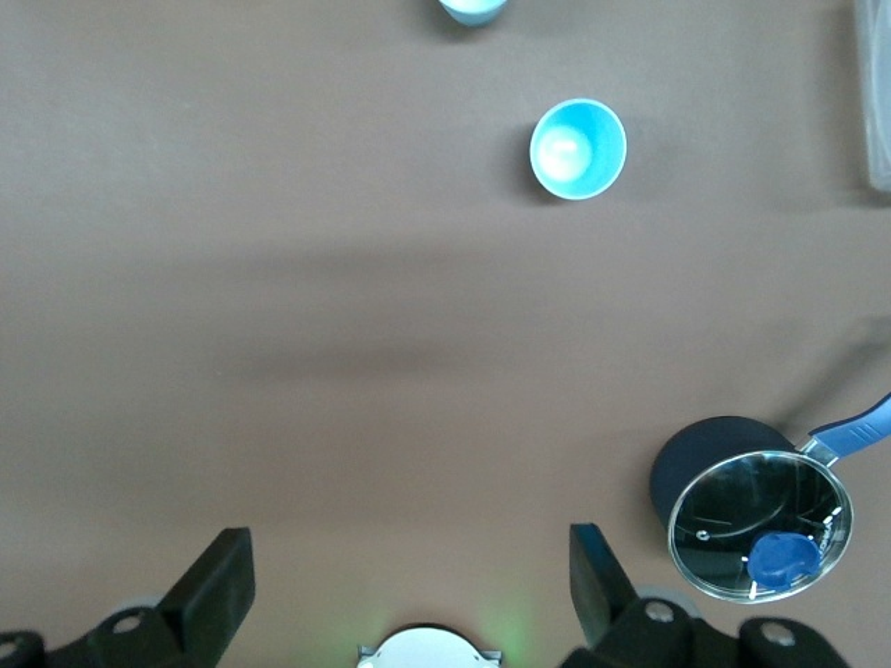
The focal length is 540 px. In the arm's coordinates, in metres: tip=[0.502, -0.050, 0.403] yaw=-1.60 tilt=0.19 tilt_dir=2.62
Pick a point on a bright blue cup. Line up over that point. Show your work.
Bright blue cup: pixel (579, 145)
Going straight down, the gripper lands at: (469, 285)
Gap right in the picture: about 0.101 m
Gap up in the picture: about 0.134 m
Picture right, in the arm's axes = (cos(yaw), sin(yaw)) = (cos(-1.60), sin(-1.60)) = (-0.029, -1.000)
Picture up, in the arm's axes = (-sin(yaw), cos(yaw)) = (1.000, -0.029)
Move = gap right * picture right + gap up * picture up = 0.101 * (-0.029, -1.000) + 0.134 * (1.000, -0.029) = (0.131, -0.105) m
New position = tip + move = (0.502, -0.050) + (0.131, -0.105) = (0.633, -0.155) m
Length of the move = sqrt(0.131^2 + (-0.105)^2) = 0.168 m
Already lined up (within 0.02 m)? 0.168 >= 0.02, so no
